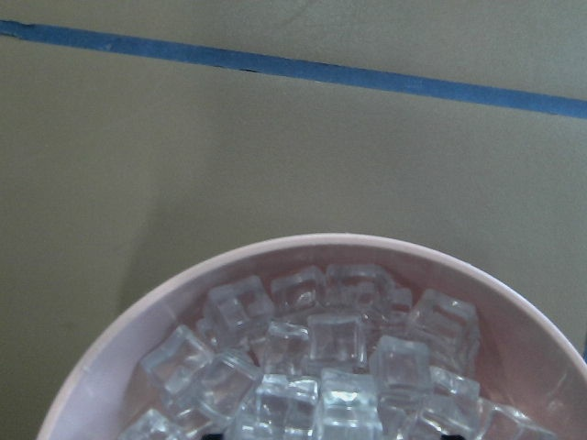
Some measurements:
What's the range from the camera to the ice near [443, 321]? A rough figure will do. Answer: Approximately 18 cm
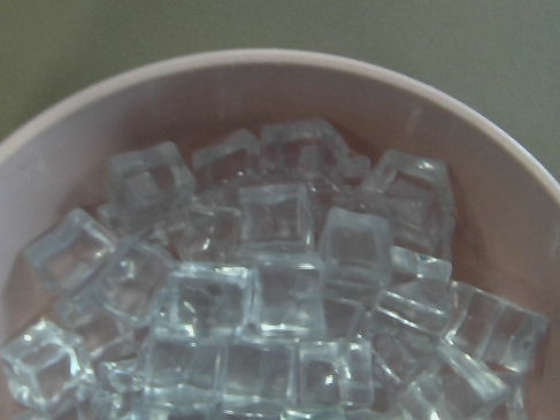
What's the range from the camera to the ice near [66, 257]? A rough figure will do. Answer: Approximately 18 cm
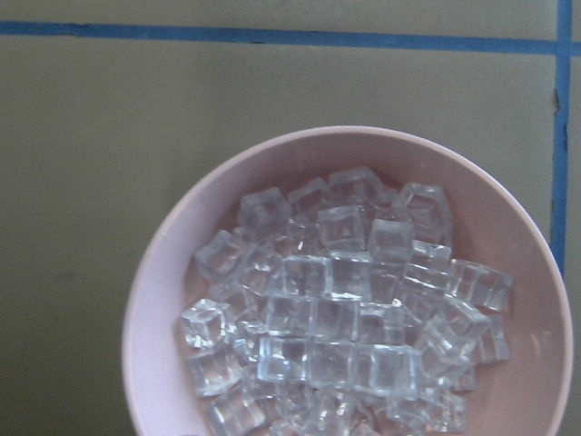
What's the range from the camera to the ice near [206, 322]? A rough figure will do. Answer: Approximately 24 cm
